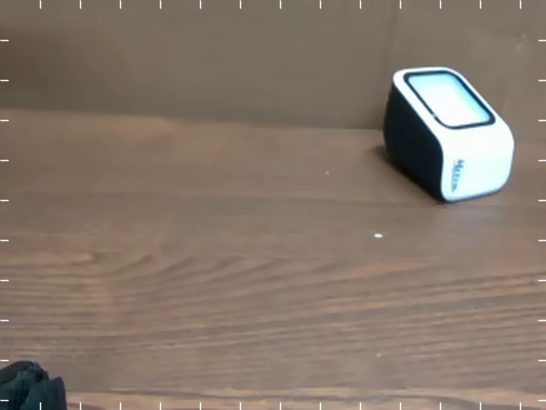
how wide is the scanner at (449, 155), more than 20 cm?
No.
